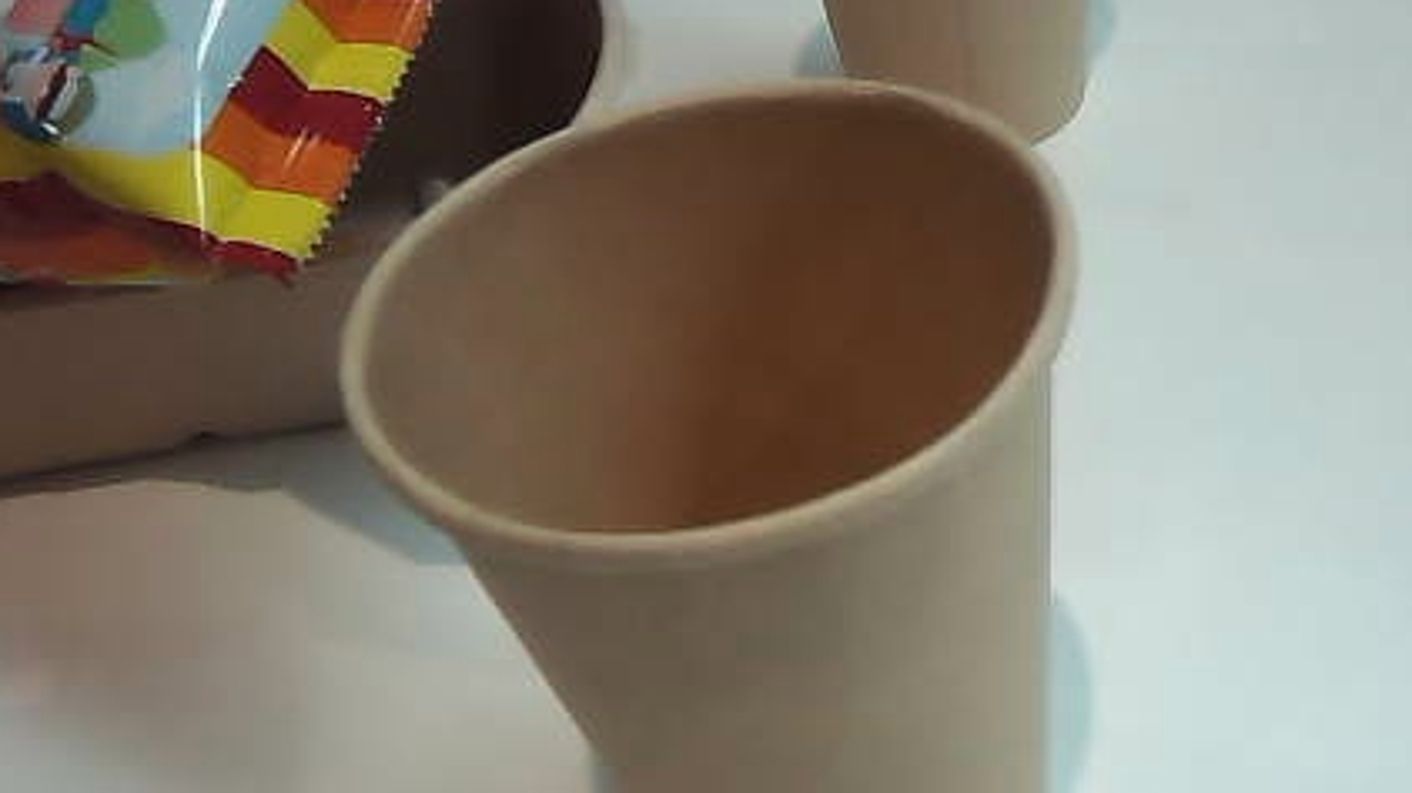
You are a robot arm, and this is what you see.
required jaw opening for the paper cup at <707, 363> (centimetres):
6.2
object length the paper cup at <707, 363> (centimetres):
9.7
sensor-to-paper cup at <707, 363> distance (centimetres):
19.5
